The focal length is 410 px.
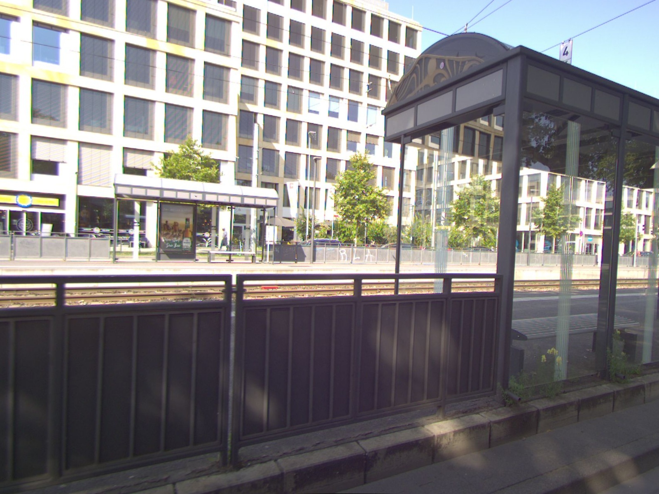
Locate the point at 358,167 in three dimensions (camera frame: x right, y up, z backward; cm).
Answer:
(237, 615, -3276)

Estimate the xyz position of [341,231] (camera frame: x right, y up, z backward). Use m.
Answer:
(1.24, 1.51, -40.06)

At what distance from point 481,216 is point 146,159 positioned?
27855 millimetres

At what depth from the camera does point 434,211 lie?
12.2 feet

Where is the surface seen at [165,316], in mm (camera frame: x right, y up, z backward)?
(-2034, -829, -5140)

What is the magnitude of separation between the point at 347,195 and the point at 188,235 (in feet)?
55.6

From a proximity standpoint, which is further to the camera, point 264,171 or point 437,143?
point 264,171

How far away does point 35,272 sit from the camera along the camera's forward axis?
418 inches

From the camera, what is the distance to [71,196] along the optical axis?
29.8 metres

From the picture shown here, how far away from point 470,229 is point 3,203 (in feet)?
121

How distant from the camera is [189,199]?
53.5 feet

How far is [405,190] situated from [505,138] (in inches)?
2133

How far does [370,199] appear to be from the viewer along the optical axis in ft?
102

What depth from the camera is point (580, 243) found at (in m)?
40.4

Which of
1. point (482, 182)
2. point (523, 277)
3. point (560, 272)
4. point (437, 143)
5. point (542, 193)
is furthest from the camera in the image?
point (542, 193)

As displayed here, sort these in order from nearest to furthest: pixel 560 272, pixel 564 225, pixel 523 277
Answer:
pixel 523 277
pixel 560 272
pixel 564 225

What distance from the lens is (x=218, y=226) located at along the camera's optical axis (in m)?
34.7

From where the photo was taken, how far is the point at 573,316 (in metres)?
6.50

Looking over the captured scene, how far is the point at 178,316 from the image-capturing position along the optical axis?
5.28 meters

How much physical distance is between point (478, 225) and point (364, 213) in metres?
12.7

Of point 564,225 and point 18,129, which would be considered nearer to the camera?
point 18,129

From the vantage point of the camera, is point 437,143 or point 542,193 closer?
point 437,143

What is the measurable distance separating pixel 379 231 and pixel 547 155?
42.2 metres
